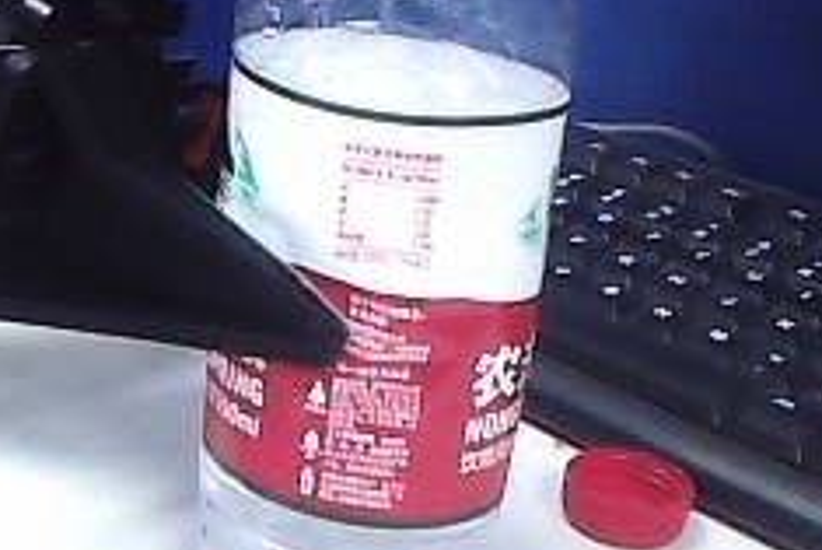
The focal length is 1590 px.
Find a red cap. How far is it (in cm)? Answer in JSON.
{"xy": [627, 499], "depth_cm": 40.4}
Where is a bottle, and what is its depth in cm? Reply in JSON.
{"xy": [404, 124], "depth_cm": 29.8}
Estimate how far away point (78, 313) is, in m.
0.320
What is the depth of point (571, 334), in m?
0.469
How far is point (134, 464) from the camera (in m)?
0.422
